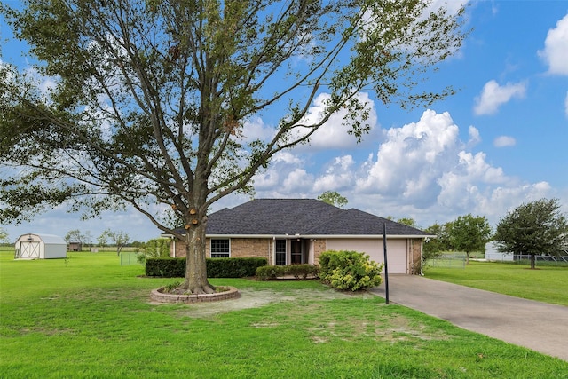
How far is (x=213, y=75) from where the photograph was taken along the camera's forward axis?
15.4 m

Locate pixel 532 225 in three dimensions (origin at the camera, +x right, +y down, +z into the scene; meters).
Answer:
(23.19, 3.40, 40.62)

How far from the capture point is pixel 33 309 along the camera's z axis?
12.1 metres

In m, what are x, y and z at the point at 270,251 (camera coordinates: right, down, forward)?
(-0.80, 3.60, 25.22)

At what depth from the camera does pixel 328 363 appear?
6.45 metres

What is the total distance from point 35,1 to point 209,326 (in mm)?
12420

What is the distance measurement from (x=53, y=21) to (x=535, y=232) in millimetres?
40980

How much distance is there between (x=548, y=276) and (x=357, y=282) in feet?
60.6

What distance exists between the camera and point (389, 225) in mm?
25734

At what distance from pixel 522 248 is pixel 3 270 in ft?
141

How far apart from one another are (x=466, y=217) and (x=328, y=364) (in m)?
59.1

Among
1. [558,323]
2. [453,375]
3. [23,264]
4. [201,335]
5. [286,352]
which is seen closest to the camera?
[453,375]

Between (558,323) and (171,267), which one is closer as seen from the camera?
(558,323)

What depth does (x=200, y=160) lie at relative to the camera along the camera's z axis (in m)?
15.9

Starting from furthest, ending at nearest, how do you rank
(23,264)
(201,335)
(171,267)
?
(23,264), (171,267), (201,335)

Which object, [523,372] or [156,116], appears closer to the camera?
[523,372]

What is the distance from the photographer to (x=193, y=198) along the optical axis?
15711mm

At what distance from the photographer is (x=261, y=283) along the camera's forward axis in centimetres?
1980

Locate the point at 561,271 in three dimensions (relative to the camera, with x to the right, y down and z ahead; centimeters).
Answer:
(2213, 652, 3469)

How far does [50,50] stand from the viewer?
14.8m

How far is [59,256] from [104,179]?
43.0 meters

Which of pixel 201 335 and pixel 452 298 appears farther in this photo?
pixel 452 298

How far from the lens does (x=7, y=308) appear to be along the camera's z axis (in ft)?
40.3
